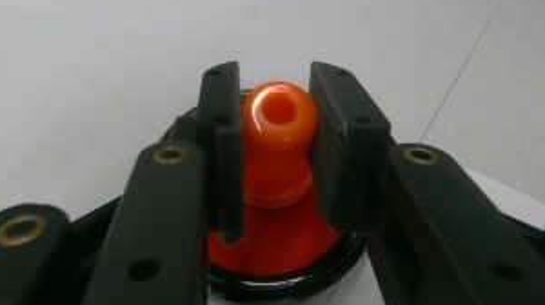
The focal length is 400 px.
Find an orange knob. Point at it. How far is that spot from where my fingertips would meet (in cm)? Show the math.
Where the fingertips would meet: at (264, 119), depth ≈ 10.8 cm
Orange knob: at (277, 104), depth ≈ 9.9 cm
Forward = object depth - fingertip depth = 9.9 - 10.8 = -0.9 cm
Right of the fingertips ≈ 0.3 cm
Down from the fingertips ≈ -0.3 cm
Total distance = sqrt(forward^2 + right^2 + down^2) = sqrt((-0.9)^2 + 0.3^2 + (-0.3)^2) = 1.0 cm
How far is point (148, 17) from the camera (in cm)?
17.2
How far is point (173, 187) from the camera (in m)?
0.07
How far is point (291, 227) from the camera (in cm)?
10.0
